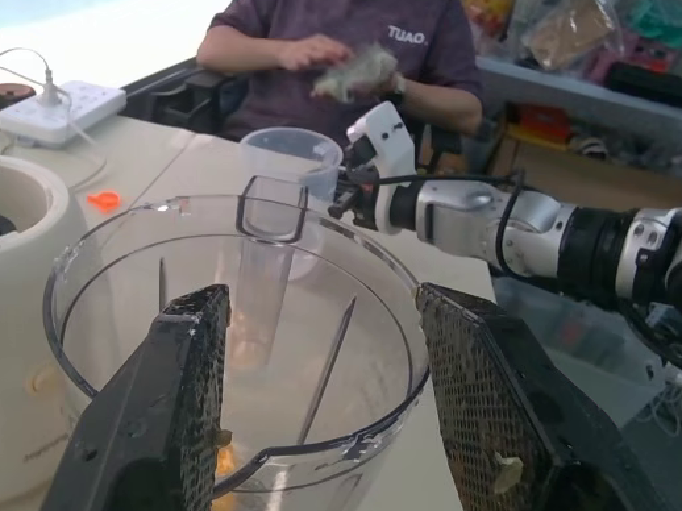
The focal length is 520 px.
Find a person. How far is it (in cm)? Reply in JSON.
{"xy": [342, 36], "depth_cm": 102.7}
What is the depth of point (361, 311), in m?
0.224
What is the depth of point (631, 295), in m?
0.342
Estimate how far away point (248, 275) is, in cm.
24.9
